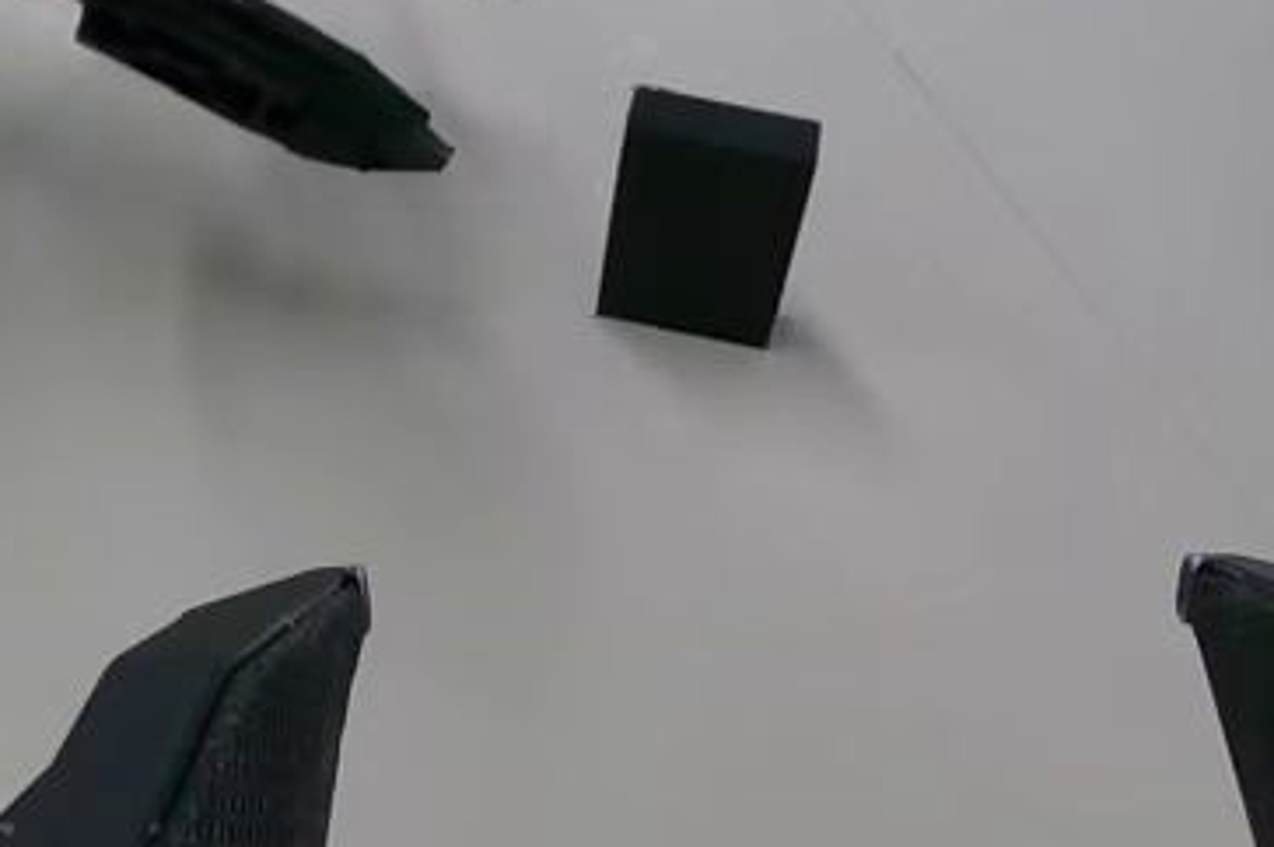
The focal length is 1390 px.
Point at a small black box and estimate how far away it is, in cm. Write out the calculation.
Location: (715, 176)
Opposite edges: (686, 329), (731, 106)
Apparent size = √((731 - 686)² + (329 - 106)²) = 227 px
True size ≈ 5.3 cm
Distance = focal length × true size / apparent size = 1390 × 5.3 / 227 = 32.5 cm
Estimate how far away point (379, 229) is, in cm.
33.7
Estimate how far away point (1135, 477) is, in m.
0.323
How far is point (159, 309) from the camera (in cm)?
30.4
